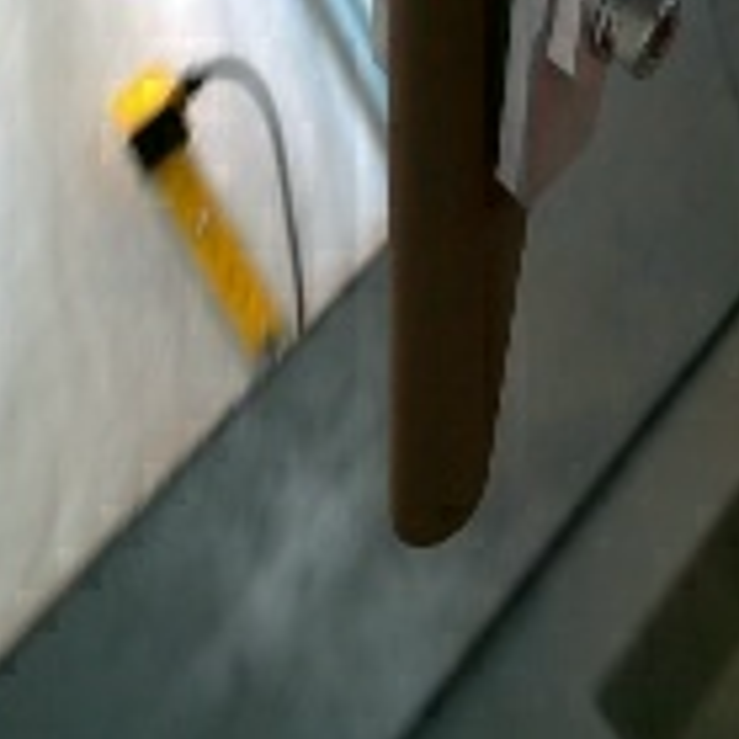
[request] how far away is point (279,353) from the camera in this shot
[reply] Somewhere near 65.7 centimeters.
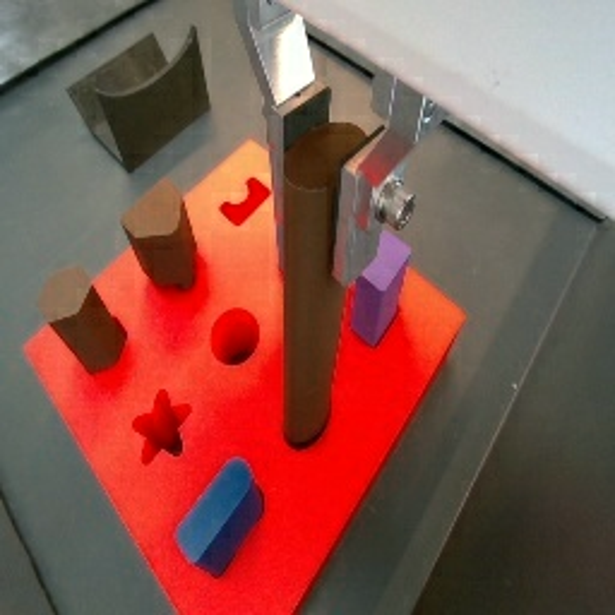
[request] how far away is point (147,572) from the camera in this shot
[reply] Somewhere near 25.1 centimeters.
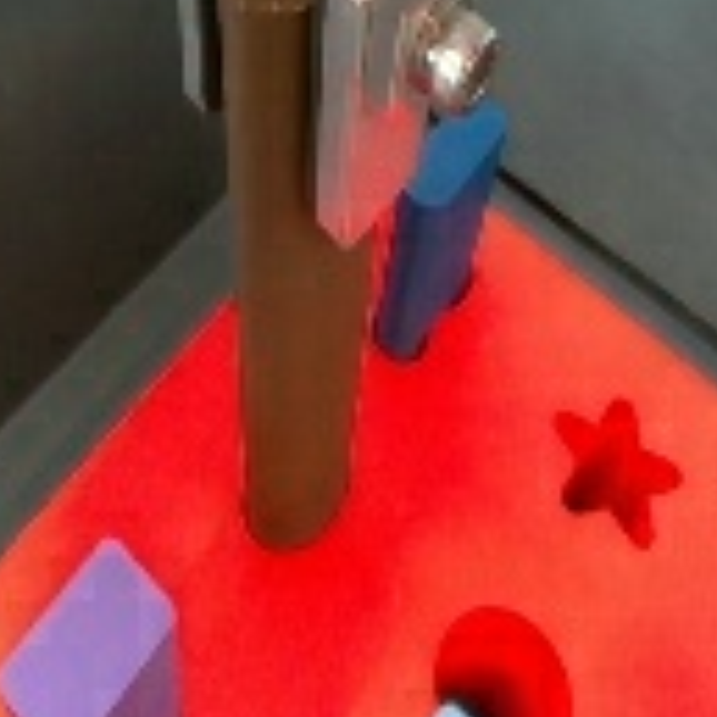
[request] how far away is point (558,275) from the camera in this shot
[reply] Somewhere near 29.9 centimeters.
